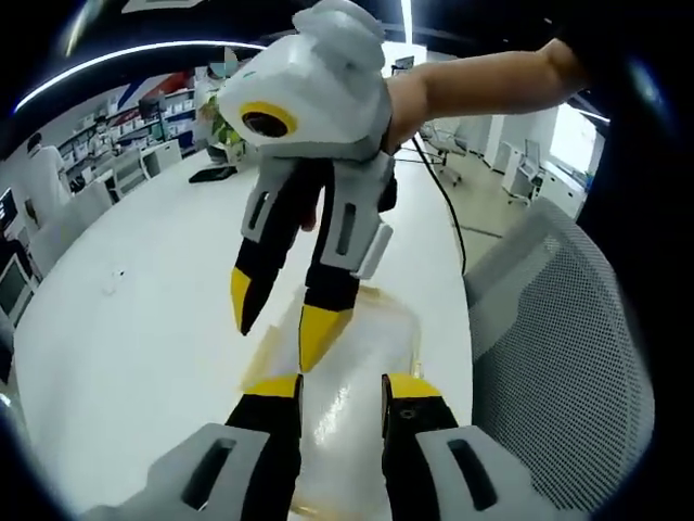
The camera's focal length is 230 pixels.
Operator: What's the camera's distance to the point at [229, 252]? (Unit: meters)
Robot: 0.334 m
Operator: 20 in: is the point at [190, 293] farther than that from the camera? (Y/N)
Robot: N
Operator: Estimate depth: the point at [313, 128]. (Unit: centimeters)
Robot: 8.3 cm
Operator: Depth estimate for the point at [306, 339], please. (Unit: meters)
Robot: 0.124 m
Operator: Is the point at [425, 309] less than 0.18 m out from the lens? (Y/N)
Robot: N
